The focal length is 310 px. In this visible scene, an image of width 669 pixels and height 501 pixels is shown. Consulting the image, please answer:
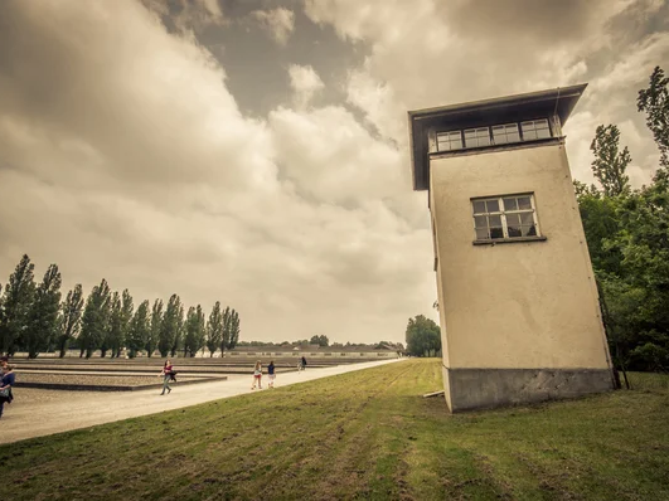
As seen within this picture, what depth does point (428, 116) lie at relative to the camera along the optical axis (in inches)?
553

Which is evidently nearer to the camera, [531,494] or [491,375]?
[531,494]

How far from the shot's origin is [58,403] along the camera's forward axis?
1445 cm

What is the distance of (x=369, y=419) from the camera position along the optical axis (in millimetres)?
10281

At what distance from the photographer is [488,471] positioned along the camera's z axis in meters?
5.55

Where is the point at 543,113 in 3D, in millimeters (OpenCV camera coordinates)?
(8965, -5845, 13091)

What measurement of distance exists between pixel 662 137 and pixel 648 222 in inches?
443

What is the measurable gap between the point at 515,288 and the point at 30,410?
19564 millimetres

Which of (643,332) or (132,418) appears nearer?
(132,418)

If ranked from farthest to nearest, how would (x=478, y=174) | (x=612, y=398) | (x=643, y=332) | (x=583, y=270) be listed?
(x=643, y=332) > (x=478, y=174) > (x=583, y=270) > (x=612, y=398)

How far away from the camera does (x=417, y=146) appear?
1619 centimetres

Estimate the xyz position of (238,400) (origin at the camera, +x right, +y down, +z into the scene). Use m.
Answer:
(-4.55, 7.21, 15.06)

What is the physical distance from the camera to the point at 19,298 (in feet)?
207

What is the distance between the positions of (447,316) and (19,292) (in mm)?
84914

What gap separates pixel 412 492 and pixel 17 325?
83.2m

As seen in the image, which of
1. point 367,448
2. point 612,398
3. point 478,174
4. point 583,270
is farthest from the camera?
point 478,174

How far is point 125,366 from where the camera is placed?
39508 mm

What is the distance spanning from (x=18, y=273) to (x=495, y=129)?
88632mm

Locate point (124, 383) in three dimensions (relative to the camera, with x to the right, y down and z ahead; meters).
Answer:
(-14.25, 9.03, 21.57)

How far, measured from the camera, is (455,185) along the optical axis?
43.5 ft

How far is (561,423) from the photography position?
309 inches

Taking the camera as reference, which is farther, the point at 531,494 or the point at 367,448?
the point at 367,448

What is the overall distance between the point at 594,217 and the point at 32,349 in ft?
298
